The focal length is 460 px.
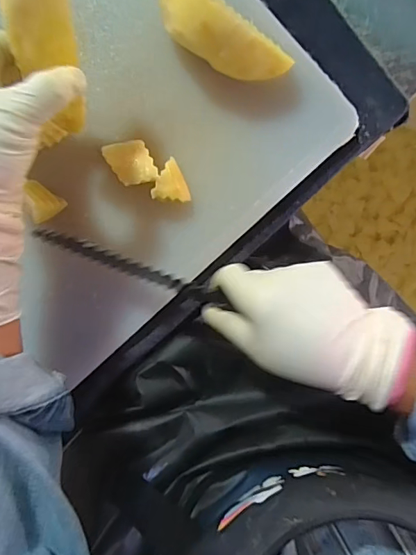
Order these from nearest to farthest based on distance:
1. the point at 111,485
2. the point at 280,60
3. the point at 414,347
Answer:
the point at 414,347, the point at 280,60, the point at 111,485

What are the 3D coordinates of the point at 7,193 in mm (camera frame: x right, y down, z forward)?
(-116, -49, 260)

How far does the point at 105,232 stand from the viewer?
376 millimetres

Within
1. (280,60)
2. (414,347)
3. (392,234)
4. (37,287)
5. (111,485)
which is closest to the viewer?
(414,347)

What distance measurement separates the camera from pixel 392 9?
373 mm

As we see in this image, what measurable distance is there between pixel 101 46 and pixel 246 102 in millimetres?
126

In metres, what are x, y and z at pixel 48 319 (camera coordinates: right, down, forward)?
(-0.132, 0.034, 0.380)

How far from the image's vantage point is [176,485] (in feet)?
1.260

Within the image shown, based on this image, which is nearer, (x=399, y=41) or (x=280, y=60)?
(x=280, y=60)

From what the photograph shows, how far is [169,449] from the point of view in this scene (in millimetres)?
394

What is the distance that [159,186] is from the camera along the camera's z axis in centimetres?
34.5

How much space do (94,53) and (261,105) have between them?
0.142 m

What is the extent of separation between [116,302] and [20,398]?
0.446 ft

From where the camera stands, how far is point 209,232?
37.8cm

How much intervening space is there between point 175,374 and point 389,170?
2.391 feet

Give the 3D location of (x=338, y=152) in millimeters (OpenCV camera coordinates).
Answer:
(110, -106, 379)

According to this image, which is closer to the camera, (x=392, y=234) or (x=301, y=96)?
(x=301, y=96)

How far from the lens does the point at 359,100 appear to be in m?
0.379

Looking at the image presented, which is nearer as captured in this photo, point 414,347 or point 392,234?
point 414,347

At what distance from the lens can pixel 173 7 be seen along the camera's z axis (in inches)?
12.10

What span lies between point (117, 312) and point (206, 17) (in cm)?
23.5

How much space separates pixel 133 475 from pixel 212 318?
0.542 feet

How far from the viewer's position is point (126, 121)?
0.364m
